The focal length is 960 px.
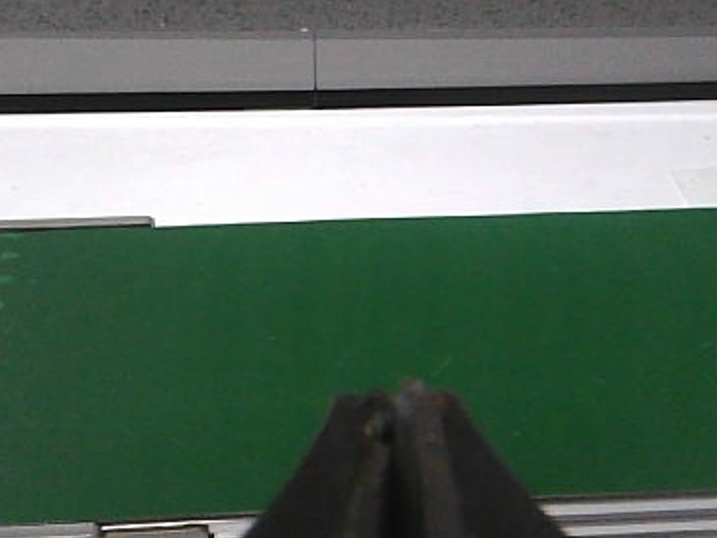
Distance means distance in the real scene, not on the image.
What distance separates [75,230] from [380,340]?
14.7cm

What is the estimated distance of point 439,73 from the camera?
24.32 inches

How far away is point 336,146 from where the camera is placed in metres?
0.59

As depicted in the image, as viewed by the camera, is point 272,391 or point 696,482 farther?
point 272,391

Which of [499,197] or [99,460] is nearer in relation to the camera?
[99,460]

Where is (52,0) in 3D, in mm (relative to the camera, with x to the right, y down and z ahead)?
(-178, -156, 563)

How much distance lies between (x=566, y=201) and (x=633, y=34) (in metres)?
0.13

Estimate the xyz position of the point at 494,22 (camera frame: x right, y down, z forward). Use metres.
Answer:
(0.083, -0.151, 0.582)

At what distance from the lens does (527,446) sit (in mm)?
341

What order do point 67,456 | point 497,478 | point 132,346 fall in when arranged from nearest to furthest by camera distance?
point 497,478 → point 67,456 → point 132,346

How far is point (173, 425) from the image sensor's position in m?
0.35

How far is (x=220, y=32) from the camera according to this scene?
0.58m

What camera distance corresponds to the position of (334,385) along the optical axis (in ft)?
1.19

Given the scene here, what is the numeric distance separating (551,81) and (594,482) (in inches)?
14.06

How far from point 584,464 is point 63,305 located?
0.21m

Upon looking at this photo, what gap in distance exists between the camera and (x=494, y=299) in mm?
396

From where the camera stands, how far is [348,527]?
0.09 m

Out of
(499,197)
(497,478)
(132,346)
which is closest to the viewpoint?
(497,478)

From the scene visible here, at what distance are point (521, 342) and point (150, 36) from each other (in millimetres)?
328

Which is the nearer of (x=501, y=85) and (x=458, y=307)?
(x=458, y=307)

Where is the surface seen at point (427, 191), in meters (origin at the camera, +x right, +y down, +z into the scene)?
(0.040, -0.045, 0.559)

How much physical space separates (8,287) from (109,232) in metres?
0.05

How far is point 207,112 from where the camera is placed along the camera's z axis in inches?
24.29
